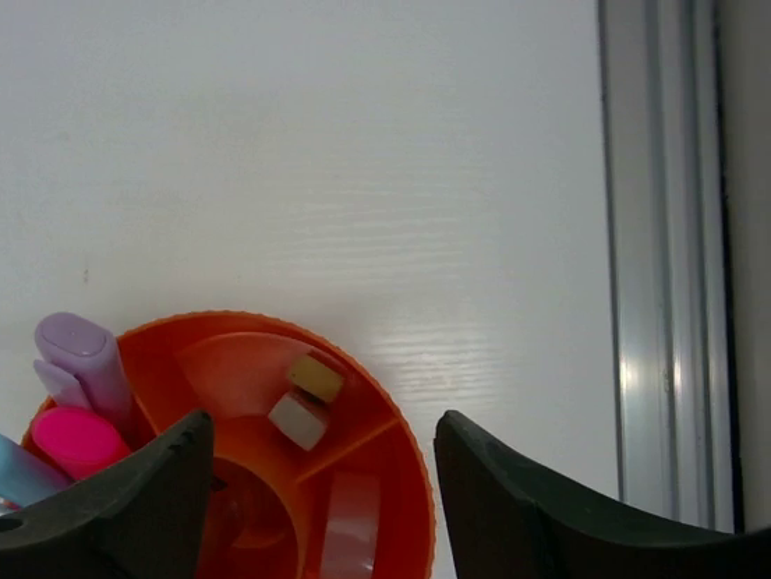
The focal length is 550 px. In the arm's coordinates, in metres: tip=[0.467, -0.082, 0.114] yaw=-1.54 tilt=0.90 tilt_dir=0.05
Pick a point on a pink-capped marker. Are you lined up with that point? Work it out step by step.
Pink-capped marker: pixel (71, 435)
Where the gripper would land, going straight down: (330, 410)
Gap right in the picture ≈ -0.072 m
Gap up in the picture ≈ -0.004 m
Picture right, in the arm's axes = (cos(yaw), sin(yaw)) = (cos(-1.54), sin(-1.54)) = (0.031, -1.000)
Picture up, in the arm's axes = (-sin(yaw), cos(yaw)) = (1.000, 0.031)
Move = gap right × picture right + gap up × picture up = -0.072 × (0.031, -1.000) + (-0.004) × (1.000, 0.031) = (-0.006, 0.072) m
New position = tip + move = (0.467, -0.082) + (-0.006, 0.072) = (0.461, -0.010) m
Distance to move = √((-0.006)² + 0.072²) = 0.072 m
Lined up (within 0.02 m)? 0.072 ≥ 0.02, so no
